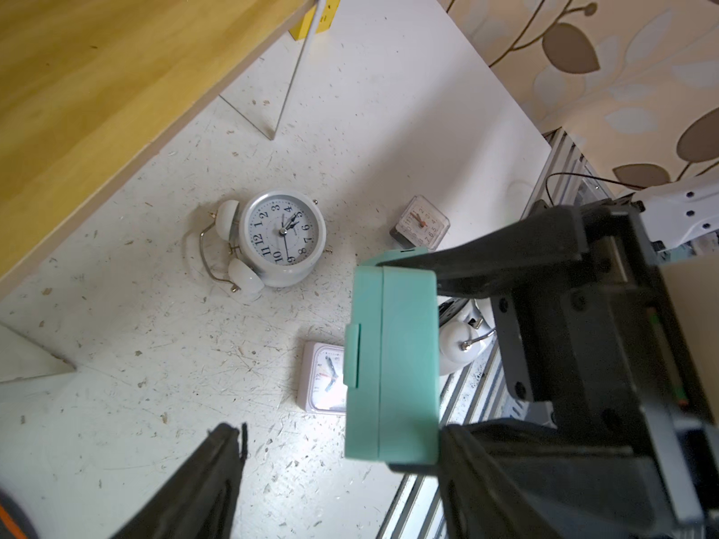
Measure the straight-line distance from the spot at pixel <511, 187> to the spot at pixel <89, 501>. (Unit: mm) Answer: 621
Distance from camera to the spot at pixel <103, 522> minus distance to the spot at pixel <534, 491>: what is it? (Unit: mm) Answer: 109
Of the spot at pixel <511, 187> and the spot at pixel <375, 518>, is the latter farther from the camera? Answer: no
Depth to the spot at pixel <81, 505>, please. (Unit: mm) Answer: 203
Compute the norm of the vector from the spot at pixel <534, 491> to the spot at pixel <81, 505>. (Unit: mm) Answer: 292
When you look at this photo, can you tell me which of the two, the spot at pixel <89, 501> or the spot at pixel <217, 166>, is positioned farther away from the camera that took it? Answer: spot at pixel <217, 166>
Between the spot at pixel <217, 166> and the spot at pixel <103, 522>, how far is it? (Unit: mm) Answer: 290
